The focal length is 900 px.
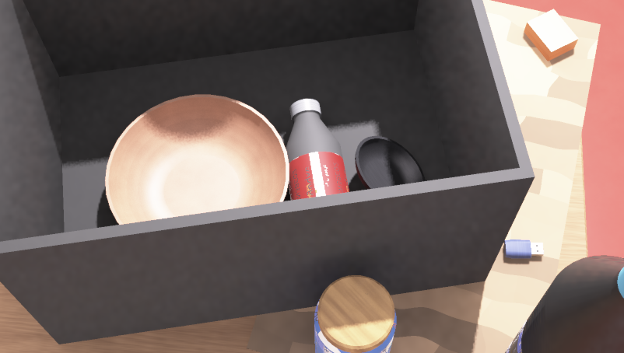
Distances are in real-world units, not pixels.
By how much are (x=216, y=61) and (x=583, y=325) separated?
20.72 inches

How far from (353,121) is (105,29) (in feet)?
0.870

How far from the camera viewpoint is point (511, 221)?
2.364 feet

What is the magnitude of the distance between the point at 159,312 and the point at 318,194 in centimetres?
17.7

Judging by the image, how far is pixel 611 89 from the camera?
5.591ft

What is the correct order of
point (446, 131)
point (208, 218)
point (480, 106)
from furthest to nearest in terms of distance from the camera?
point (446, 131)
point (480, 106)
point (208, 218)

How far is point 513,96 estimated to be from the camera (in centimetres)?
93.8

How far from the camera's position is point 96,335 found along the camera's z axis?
81.7 cm

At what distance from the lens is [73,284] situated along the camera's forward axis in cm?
70.0

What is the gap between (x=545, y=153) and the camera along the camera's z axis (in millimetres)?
907

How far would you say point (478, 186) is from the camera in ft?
2.131

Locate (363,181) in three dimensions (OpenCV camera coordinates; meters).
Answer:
(0.048, 0.005, 0.841)

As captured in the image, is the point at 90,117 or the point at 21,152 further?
the point at 90,117

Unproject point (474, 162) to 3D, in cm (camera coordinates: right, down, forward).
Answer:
(14.2, -1.2, 78.8)

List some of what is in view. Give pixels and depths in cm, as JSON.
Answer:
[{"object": "bowl", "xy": [195, 160], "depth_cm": 89.7}, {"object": "plug", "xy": [522, 249], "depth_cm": 85.0}, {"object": "block", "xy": [551, 35], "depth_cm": 95.0}]

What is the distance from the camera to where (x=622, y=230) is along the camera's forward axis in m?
1.575

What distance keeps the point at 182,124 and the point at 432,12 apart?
0.887 ft

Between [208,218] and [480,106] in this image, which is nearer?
[208,218]
